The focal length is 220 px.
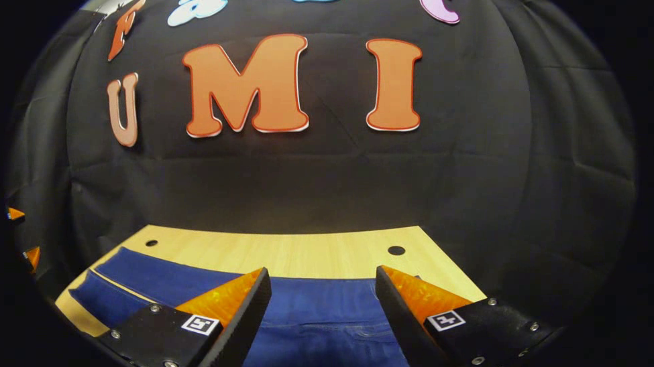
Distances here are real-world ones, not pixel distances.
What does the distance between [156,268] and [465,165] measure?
956 mm

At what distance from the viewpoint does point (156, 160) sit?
0.460m

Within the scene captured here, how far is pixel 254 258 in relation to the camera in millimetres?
522

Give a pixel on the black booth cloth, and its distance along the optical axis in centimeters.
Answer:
(302,185), 55.5 centimeters

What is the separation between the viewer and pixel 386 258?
530mm

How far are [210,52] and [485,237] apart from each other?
1039 mm

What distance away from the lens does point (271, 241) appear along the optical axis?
61.1 centimetres

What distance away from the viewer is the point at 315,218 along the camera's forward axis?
60.8 cm

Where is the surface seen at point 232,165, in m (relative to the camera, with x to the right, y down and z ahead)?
(-0.240, -0.050, 0.507)

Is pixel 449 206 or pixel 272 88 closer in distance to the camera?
pixel 272 88

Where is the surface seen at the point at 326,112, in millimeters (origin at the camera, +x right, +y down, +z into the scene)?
(0, -190, 479)

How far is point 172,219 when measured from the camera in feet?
1.815

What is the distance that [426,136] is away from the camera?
0.531 metres

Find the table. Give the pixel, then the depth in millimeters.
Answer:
[288, 252], 561 millimeters

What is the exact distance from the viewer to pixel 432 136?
53.3cm

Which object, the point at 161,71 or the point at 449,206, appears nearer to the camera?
the point at 161,71

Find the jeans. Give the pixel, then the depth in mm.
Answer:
(315,339), 274 mm

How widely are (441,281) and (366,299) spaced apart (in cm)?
19.6

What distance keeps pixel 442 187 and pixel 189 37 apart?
89.2 cm
